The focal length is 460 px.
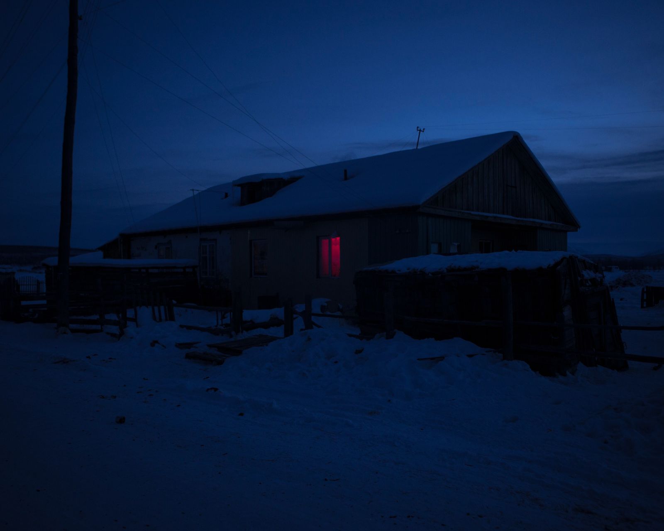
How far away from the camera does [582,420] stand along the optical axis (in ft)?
19.1

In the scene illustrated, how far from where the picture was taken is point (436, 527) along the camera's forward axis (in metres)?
3.54

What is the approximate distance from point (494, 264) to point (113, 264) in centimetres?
1625

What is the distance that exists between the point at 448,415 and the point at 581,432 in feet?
5.11

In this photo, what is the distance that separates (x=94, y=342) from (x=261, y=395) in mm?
7599

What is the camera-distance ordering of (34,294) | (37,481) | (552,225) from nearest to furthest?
(37,481) → (34,294) → (552,225)

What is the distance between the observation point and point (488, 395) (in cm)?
682

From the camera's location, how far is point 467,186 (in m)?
17.0

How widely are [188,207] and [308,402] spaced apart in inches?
906

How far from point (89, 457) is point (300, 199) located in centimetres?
1541

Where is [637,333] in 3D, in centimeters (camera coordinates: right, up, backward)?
(940, -210, -1429)

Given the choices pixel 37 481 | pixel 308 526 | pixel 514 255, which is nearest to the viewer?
pixel 308 526

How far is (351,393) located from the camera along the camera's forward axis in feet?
23.6

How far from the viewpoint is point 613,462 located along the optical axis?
185 inches

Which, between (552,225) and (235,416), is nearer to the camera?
(235,416)

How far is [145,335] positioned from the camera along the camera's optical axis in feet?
40.1

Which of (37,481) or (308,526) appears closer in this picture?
(308,526)

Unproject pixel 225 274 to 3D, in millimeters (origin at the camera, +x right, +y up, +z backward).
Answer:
(-4790, -401, -20906)

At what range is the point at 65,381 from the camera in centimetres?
807

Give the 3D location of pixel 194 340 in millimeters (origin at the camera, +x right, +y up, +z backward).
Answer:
(-3513, -1918, -11828)

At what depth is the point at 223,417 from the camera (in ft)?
20.4

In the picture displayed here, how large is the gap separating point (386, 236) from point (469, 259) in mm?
6060

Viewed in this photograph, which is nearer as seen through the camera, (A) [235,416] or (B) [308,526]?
(B) [308,526]
